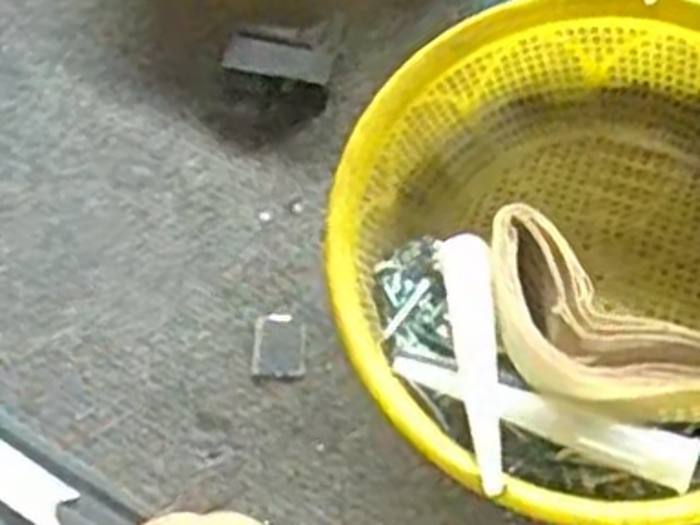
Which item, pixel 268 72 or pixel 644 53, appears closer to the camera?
pixel 644 53

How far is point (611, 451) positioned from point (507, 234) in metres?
0.088

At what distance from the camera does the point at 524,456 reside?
0.433 m

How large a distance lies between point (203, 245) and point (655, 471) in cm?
20.1

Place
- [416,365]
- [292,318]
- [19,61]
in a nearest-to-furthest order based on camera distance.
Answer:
1. [416,365]
2. [292,318]
3. [19,61]

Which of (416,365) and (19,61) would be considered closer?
(416,365)

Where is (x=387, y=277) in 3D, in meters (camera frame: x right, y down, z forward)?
(0.014, 0.006, 0.459)

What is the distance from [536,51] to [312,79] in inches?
4.05

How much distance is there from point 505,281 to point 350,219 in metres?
0.062

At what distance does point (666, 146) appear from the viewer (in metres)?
0.478

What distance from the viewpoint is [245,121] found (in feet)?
1.706

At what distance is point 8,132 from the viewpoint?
20.54 inches

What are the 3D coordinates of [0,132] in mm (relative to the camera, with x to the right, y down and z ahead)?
(-159, -59, 522)

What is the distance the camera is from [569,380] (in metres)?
0.421

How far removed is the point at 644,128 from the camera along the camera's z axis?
0.481 m

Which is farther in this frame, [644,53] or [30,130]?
[30,130]

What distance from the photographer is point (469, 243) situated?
1.482 ft

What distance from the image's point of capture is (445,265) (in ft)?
1.480

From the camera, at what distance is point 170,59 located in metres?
0.538

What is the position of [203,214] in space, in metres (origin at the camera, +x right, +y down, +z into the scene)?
(-0.063, -0.021, 0.503)

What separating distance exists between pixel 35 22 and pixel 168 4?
6.5 cm

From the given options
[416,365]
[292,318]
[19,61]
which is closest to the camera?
[416,365]

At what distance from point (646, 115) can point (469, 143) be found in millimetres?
71
